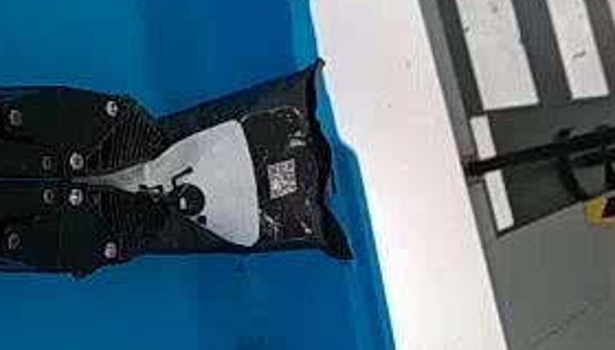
In camera coordinates, point (69,97) has a depth of 14.4 centimetres.
Looking through the camera, point (613,53) is about 261.1 centimetres away.
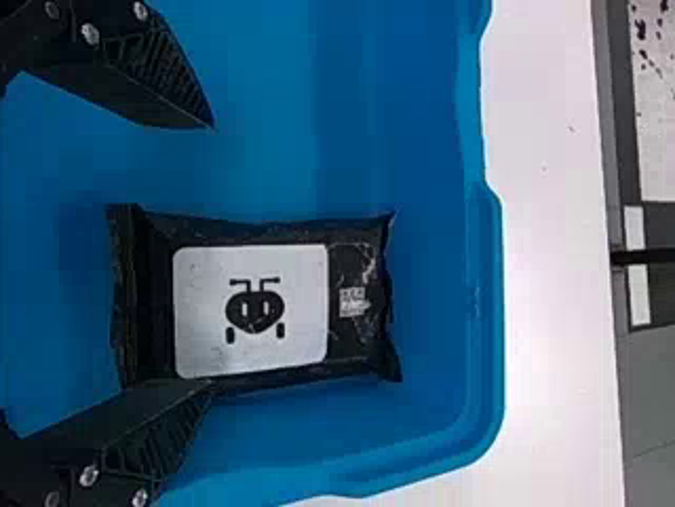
In camera coordinates, the black package at (249,366) has a depth of 20.5 centimetres.
Looking through the camera, point (492,377) is about 19.9 centimetres away.
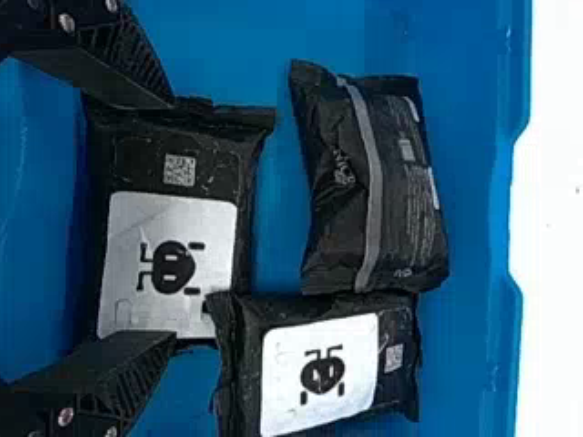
In camera coordinates, the grey-striped package at (401,182) has a depth of 21.3 centimetres.
Looking through the camera, point (286,31) is about 24.2 centimetres away.
